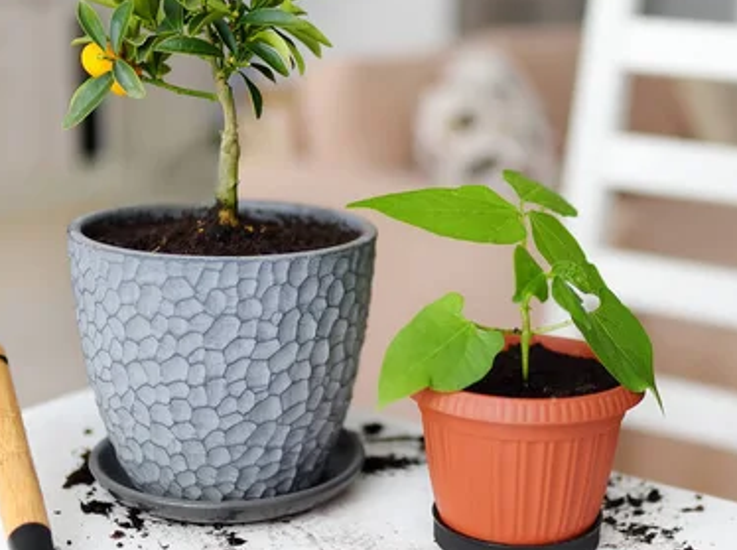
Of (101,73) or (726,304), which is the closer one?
(101,73)

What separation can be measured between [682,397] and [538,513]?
0.66m

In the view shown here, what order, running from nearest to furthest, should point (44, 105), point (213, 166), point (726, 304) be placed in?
1. point (726, 304)
2. point (213, 166)
3. point (44, 105)

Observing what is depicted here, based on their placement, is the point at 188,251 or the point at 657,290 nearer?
the point at 188,251

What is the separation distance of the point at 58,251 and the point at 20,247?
0.15 meters

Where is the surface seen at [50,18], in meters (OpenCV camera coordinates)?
(-1.27, -1.03, 5.14)

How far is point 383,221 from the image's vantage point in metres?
2.03

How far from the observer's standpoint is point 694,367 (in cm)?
221

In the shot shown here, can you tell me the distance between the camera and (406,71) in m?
2.79

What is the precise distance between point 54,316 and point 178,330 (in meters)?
3.07

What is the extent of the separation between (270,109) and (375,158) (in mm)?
311

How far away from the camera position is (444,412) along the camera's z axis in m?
0.67

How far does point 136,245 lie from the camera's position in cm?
74

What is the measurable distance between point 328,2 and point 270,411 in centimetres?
505

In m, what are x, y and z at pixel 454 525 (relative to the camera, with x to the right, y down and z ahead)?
(0.05, 0.14, 0.70)

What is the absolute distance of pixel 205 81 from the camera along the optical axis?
5795 mm

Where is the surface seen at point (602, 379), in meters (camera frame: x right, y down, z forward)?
(0.13, 0.06, 0.71)

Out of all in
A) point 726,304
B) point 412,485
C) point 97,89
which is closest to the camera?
point 97,89

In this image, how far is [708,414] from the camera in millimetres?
1272

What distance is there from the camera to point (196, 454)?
0.72 m

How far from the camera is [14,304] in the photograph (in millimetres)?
3743

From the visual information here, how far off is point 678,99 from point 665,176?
2.51 meters

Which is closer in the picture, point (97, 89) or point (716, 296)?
point (97, 89)
